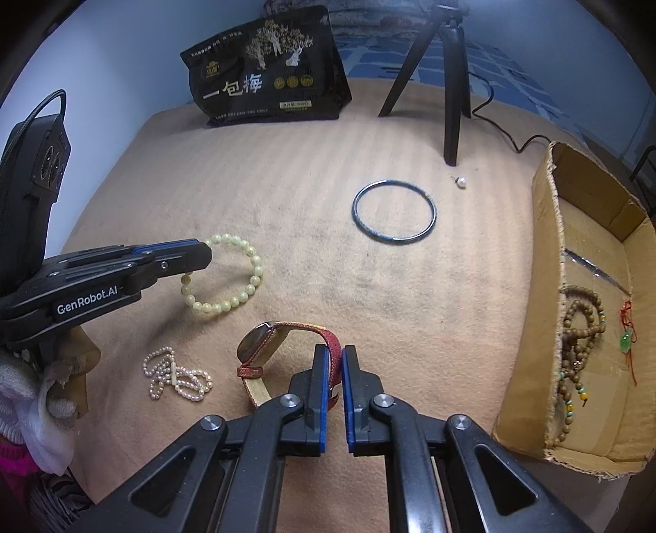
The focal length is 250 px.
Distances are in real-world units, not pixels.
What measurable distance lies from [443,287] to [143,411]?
0.876 feet

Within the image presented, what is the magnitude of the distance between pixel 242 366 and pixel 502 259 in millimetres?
200

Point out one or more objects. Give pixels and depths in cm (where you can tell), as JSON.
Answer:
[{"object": "open cardboard box", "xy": [545, 263], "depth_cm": 12.2}, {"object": "pearl necklace", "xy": [176, 377]}, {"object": "red-corded green pendant", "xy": [625, 338]}, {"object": "small pearl earring", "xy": [461, 181], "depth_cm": 20.1}, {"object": "wooden bead necklace", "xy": [578, 328]}, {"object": "wristwatch", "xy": [263, 340], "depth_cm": 12.9}]

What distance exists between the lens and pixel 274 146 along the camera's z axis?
264 millimetres

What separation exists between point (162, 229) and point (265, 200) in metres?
0.133

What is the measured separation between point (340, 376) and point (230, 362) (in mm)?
94

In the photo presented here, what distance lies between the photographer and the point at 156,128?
391 mm

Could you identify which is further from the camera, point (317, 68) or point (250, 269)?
point (317, 68)

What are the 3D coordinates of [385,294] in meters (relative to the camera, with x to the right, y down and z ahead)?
(0.037, 0.007, 0.170)

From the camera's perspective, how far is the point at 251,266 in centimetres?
19.5

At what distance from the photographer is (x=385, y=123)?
26.0cm

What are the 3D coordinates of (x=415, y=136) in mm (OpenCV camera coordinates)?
(99, -171, 243)

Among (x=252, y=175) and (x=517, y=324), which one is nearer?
(x=517, y=324)

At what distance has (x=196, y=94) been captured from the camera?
271 mm

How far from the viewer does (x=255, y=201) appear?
0.746 feet

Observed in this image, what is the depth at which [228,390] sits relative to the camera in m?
0.157

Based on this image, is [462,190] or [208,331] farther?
[462,190]

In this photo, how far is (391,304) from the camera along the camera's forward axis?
166 millimetres
